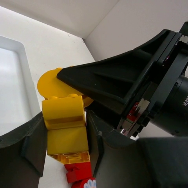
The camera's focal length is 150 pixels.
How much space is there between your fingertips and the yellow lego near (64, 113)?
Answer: approx. 34 millimetres
